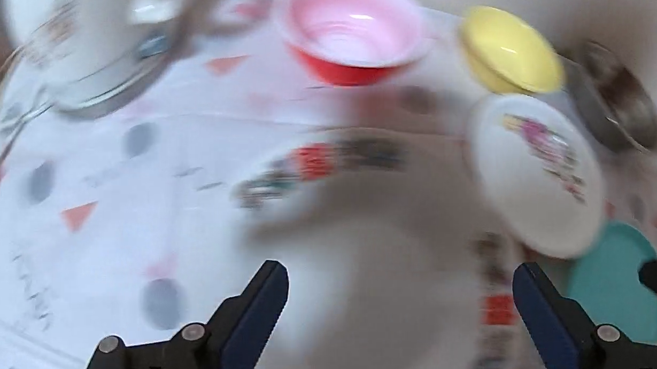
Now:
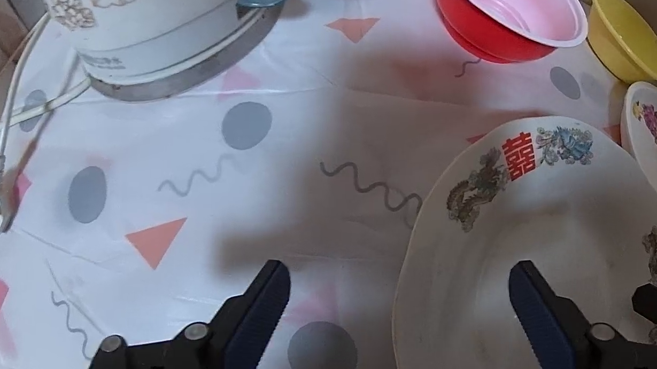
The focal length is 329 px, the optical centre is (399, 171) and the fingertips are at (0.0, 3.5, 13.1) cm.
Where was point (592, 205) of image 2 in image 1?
[410, 210]
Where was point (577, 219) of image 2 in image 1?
[392, 221]
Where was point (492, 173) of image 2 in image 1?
[282, 176]
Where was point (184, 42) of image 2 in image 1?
[103, 80]
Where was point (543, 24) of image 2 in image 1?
[393, 46]
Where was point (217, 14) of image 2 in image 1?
[121, 62]
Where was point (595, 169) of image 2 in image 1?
[407, 176]
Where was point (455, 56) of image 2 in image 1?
[300, 83]
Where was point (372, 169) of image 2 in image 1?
[216, 172]
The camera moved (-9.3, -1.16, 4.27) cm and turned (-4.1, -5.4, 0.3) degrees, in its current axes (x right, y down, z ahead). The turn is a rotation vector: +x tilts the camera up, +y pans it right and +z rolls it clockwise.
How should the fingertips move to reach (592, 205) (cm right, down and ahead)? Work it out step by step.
Same point in image 1: (410, 210)
Lens distortion: too large to triangulate
Depth by eye ≈ 18.0 cm
Right of the camera ≈ 12.1 cm
Down from the camera ≈ 2.1 cm
From the fingertips = (right, down, depth) − fingertips = (12.1, 2.1, 18.0) − (0.0, 3.5, 13.1) = (12.1, -1.4, 4.9) cm
Between the fingers? no
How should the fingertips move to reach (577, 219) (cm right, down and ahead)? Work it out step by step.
Same point in image 1: (392, 221)
Lens distortion: too large to triangulate
Depth by eye ≈ 17.8 cm
Right of the camera ≈ 10.8 cm
Down from the camera ≈ 2.9 cm
From the fingertips = (right, down, depth) − fingertips = (10.8, 2.9, 17.8) − (0.0, 3.5, 13.1) = (10.8, -0.6, 4.7) cm
Between the fingers? no
